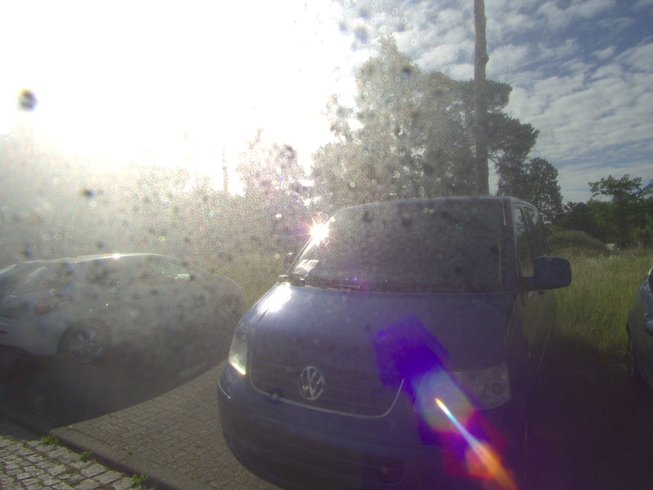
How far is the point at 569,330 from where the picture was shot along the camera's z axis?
5.39m

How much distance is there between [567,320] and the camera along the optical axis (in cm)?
588

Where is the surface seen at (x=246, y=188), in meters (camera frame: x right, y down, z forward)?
(-13.13, -8.93, 66.55)

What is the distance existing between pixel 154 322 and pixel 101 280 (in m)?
1.00

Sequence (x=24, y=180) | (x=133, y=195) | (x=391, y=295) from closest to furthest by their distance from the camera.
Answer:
(x=391, y=295), (x=24, y=180), (x=133, y=195)

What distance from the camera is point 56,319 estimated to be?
5.18m

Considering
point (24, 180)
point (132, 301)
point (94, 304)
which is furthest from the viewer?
point (24, 180)

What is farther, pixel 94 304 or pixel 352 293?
pixel 94 304

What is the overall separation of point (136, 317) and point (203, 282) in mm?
1255

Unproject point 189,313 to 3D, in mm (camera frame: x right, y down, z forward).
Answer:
(-2312, 1110, 6805)

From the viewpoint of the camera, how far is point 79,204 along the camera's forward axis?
2153 cm

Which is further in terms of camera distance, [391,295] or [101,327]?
[101,327]

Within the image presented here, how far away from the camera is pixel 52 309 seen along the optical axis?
17.1 feet

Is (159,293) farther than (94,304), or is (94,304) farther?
(159,293)

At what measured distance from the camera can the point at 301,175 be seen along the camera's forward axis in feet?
197

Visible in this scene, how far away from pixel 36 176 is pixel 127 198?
14716 millimetres

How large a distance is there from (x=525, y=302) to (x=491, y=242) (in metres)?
1.41

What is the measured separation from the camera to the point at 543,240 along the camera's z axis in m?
4.01

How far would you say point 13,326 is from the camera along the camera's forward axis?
5.25m

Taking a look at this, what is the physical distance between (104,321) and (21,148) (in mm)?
21920

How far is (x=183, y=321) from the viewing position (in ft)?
22.0

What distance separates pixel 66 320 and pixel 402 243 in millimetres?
4400

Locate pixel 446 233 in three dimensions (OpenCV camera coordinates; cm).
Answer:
(165, -15, 545)
